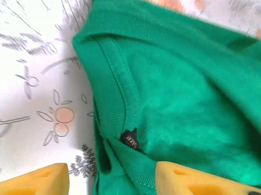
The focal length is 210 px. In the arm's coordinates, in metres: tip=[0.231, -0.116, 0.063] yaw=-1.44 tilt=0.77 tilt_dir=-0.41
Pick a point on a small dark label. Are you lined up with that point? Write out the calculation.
Small dark label: at (130, 138)
Where the gripper would land if lowered straight down: (75, 159)
Gap right in the image ≈ 0.028 m
Gap up in the image ≈ 0.013 m
Image right, in the arm's axes = (cos(yaw), sin(yaw)) = (cos(-1.44), sin(-1.44)) = (0.130, -0.991)
Image up, in the arm's axes = (-sin(yaw), cos(yaw)) = (0.991, 0.130)
Move = gap right × image right + gap up × image up = 0.028 × (0.130, -0.991) + 0.013 × (0.991, 0.130) = (0.017, -0.026) m
Target = tip + move = (0.231, -0.116) + (0.017, -0.026) = (0.248, -0.142) m
Length of the move = √(0.017² + (-0.026)²) = 0.031 m
Lined up (within 0.02 m)? 0.031 ≥ 0.02, so no
